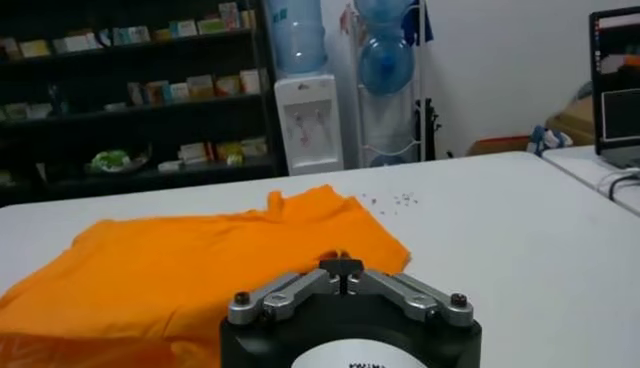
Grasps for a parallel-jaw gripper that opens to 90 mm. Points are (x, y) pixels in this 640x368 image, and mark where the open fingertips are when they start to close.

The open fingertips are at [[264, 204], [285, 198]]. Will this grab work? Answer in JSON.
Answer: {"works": true}

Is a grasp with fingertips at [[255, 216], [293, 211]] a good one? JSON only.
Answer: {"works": false, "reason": "misses"}

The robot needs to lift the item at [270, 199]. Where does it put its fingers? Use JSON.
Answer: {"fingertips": [[262, 205], [288, 201]]}

